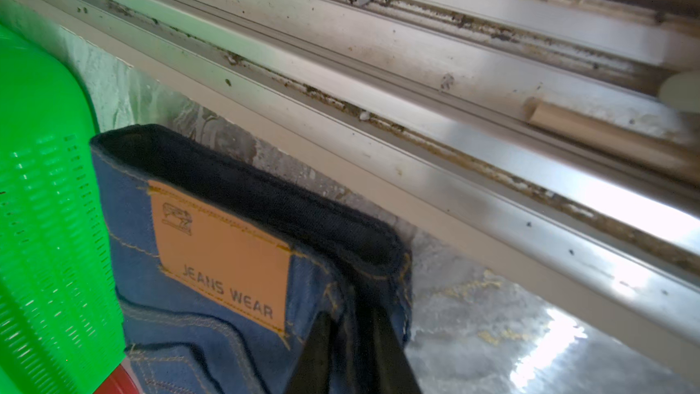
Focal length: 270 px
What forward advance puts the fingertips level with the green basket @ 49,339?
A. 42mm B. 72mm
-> B.
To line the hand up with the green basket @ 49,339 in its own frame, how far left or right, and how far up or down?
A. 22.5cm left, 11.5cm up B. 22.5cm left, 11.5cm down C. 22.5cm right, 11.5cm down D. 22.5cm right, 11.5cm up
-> B.
